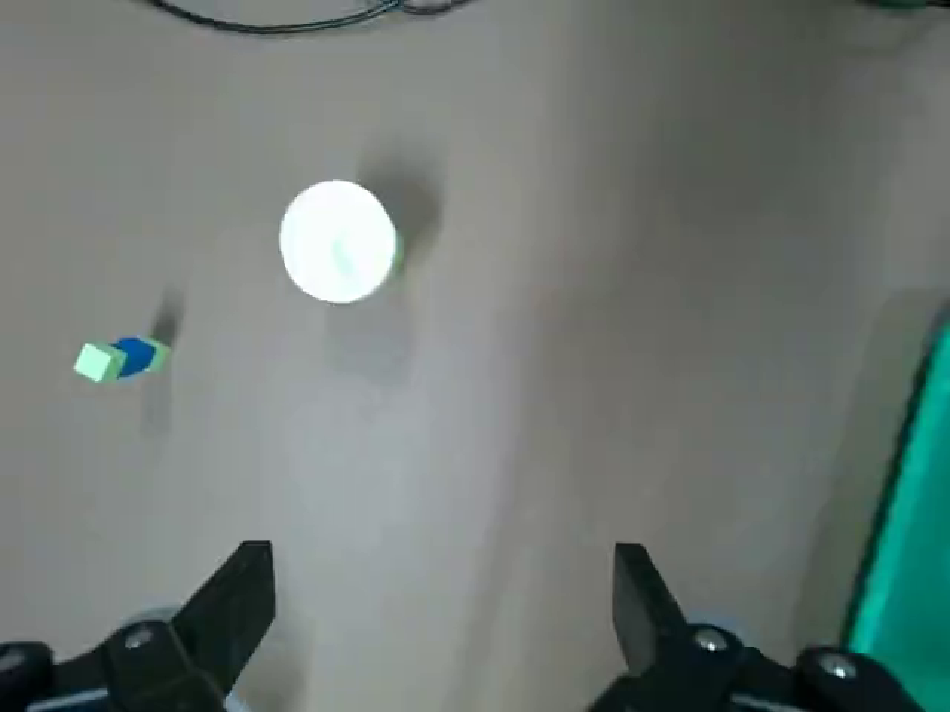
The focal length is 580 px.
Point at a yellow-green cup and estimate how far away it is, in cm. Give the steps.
Location: (339, 242)
Endpoints: (310, 188), (364, 296)
Size in pixels = √((364 - 310)² + (296 - 188)²) = 121 px
Real size ≈ 7.6 cm
Distance from the camera = focal length × real size / size in pixels = 580 × 7.6 / 121 = 36.4 cm
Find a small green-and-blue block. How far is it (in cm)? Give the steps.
Location: (120, 361)
Endpoints: (74, 366), (170, 352)
Size in pixels = √((170 - 74)² + (366 - 352)²) = 97 px
Real size ≈ 7.4 cm
Distance from the camera = focal length × real size / size in pixels = 580 × 7.4 / 97 = 44.2 cm
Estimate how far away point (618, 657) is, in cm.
48.3
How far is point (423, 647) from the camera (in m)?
0.491
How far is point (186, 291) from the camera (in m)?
0.463
